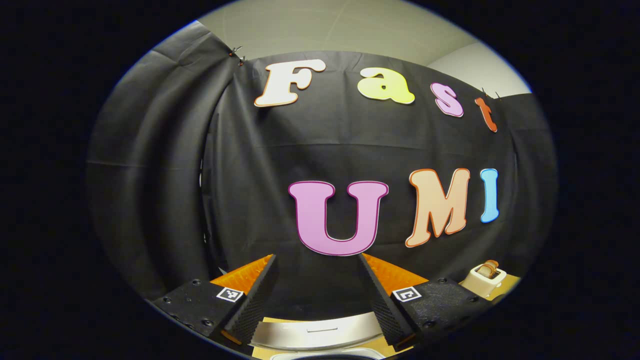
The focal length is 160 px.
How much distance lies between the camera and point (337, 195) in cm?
49.3

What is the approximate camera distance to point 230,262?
454 mm

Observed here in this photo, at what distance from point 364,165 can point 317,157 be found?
153 millimetres

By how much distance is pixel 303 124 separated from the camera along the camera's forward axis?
513 millimetres

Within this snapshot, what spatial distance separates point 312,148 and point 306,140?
38 millimetres

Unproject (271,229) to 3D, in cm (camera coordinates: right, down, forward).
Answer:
(-15.2, 17.6, 49.4)

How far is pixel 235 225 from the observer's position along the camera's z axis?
47.2 centimetres

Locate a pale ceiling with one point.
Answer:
[339,30]

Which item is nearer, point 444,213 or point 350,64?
point 444,213

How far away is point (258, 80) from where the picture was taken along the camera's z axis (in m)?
0.55

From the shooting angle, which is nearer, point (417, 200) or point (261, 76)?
point (417, 200)

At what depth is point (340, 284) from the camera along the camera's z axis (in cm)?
46.9

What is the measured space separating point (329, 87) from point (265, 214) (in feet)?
1.88

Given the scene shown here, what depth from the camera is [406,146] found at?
1.496ft

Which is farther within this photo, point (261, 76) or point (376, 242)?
point (261, 76)

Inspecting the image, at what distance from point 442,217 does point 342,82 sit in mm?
678

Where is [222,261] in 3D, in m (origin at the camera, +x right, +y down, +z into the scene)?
(-0.356, 0.332, 0.453)

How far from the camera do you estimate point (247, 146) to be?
1.687ft
